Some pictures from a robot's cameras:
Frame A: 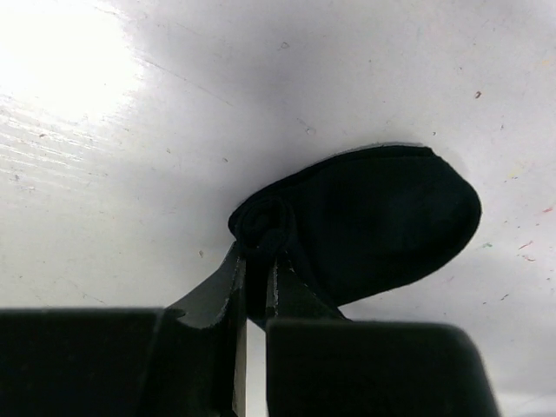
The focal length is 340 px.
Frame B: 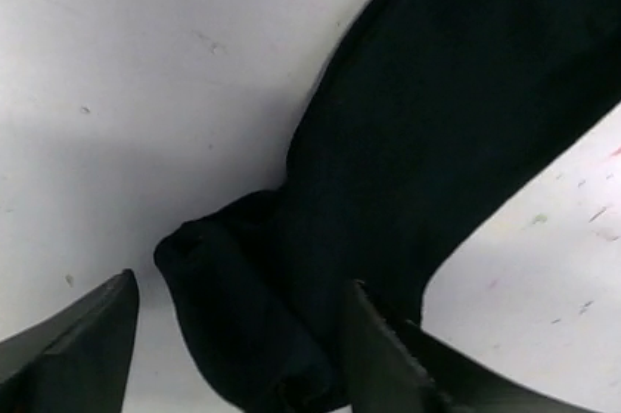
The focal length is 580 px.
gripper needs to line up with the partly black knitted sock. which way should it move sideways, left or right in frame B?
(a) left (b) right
b
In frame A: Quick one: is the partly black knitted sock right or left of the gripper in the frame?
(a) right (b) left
a
